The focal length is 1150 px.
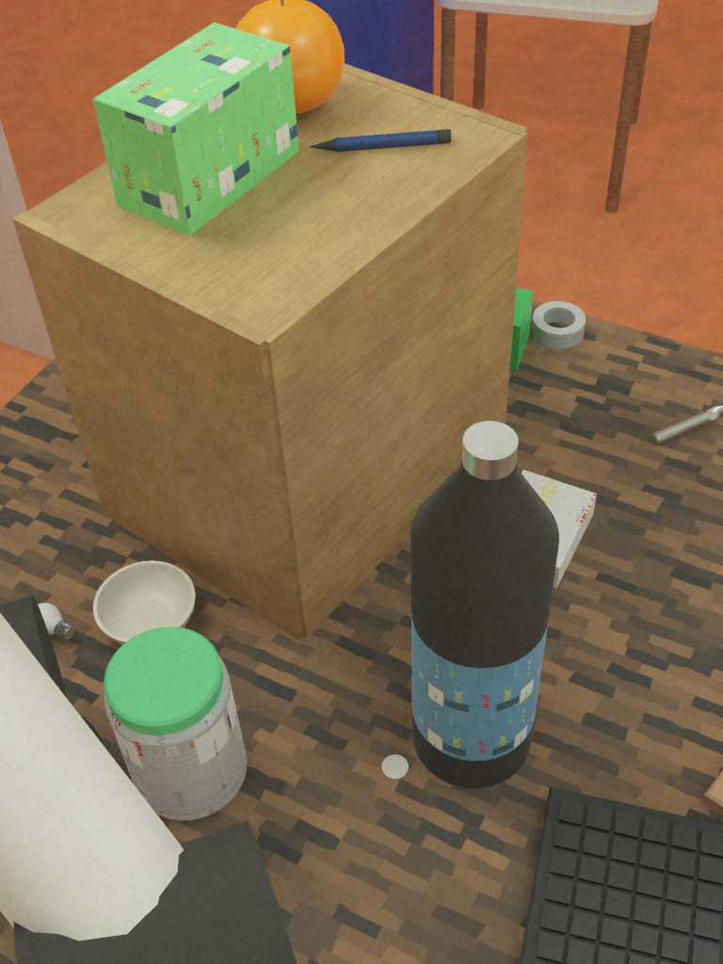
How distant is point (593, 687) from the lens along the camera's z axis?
87.7 centimetres

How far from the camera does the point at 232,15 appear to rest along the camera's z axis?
3.283m

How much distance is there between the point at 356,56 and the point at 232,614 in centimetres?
159.4

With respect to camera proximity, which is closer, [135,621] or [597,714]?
[597,714]

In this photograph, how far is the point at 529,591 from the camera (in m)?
0.664

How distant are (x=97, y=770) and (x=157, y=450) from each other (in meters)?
0.446

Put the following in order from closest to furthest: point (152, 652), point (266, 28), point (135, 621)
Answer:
point (152, 652) → point (266, 28) → point (135, 621)

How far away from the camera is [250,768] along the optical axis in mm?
841

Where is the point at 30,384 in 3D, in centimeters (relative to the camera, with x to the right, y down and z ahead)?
(-32.7, -9.6, 113.5)

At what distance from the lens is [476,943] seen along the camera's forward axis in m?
0.749

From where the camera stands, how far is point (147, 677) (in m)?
0.744

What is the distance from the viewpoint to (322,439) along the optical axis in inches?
31.26

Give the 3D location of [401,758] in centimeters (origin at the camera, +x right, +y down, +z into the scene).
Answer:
(2.9, 20.2, 84.0)

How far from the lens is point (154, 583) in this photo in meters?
0.949

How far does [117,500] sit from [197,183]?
1.067 feet

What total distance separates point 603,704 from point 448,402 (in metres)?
0.267

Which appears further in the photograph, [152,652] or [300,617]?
[300,617]

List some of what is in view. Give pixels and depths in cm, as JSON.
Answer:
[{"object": "box", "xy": [199, 126], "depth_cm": 72.9}]
